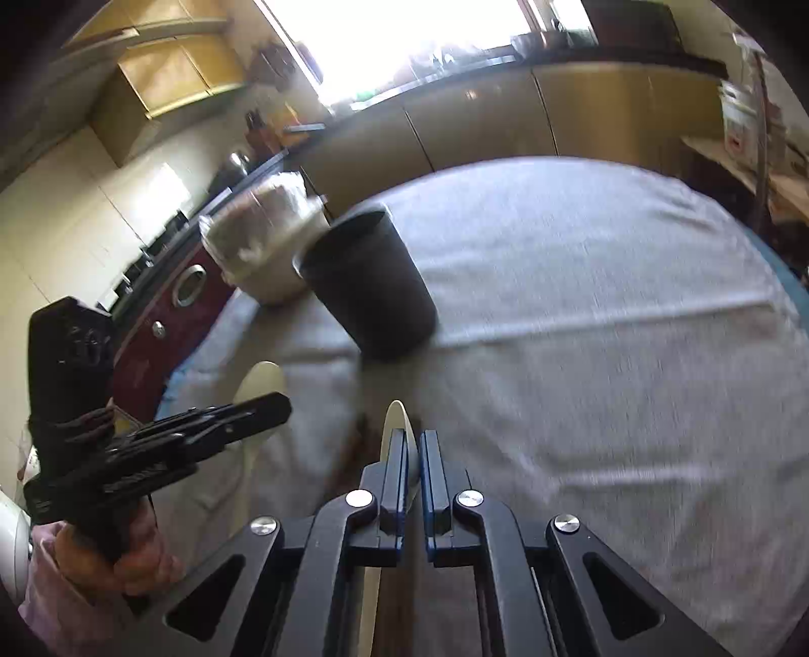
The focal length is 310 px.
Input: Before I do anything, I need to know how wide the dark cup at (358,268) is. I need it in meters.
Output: 0.071 meters
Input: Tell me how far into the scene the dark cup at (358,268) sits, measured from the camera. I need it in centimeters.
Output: 18.9 centimeters
